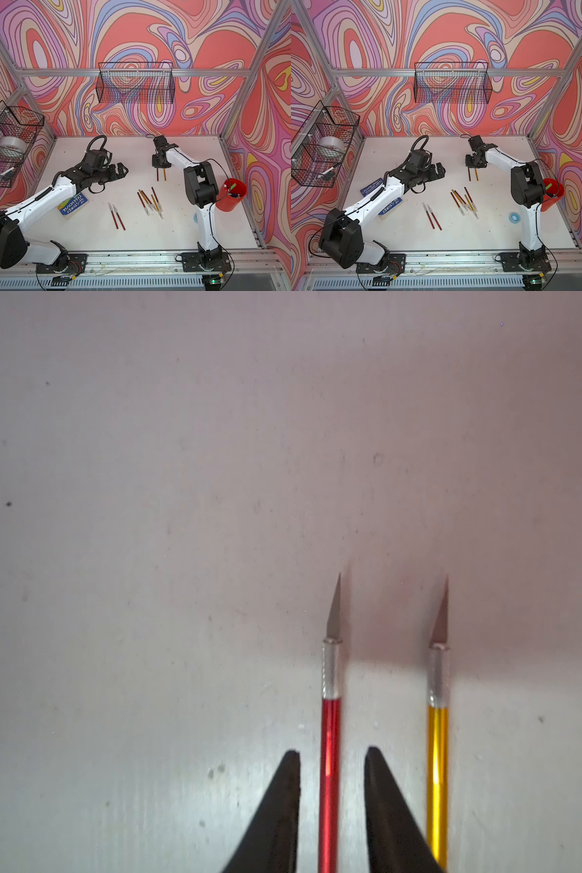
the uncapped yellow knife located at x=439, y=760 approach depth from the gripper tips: 21 millimetres
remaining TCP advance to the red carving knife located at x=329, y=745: 27 millimetres
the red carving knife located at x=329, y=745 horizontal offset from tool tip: 3 millimetres left
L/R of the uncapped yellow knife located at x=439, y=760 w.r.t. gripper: right
